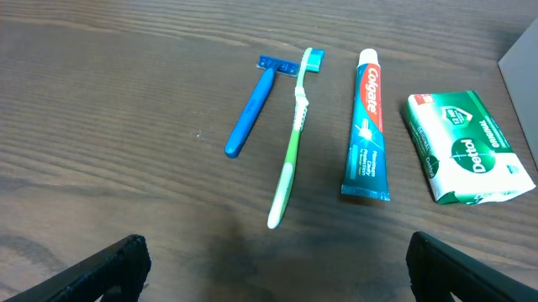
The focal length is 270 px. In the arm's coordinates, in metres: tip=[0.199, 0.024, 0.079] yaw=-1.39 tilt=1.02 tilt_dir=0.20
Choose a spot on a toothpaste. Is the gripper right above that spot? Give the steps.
Toothpaste: pixel (368, 126)
Spot straight below the gripper: (271, 282)
Offset right in the image ≈ 0.075 m
Offset up in the image ≈ 0.109 m
Image right, in the arm's axes = (cos(yaw), sin(yaw)) = (cos(-1.39), sin(-1.39)) = (0.180, -0.984)
Image up, in the arm's axes = (-sin(yaw), cos(yaw)) = (0.984, 0.180)
Move = offset right * image right + offset up * image up = 0.075 * (0.180, -0.984) + 0.109 * (0.984, 0.180) = (0.121, -0.054) m
Goal = tip + move = (0.199, 0.024) + (0.121, -0.054) = (0.320, -0.030) m
Distance to move = sqrt(0.121^2 + (-0.054)^2) = 0.133 m
Lined up (within 0.02 m)? 0.133 >= 0.02, so no
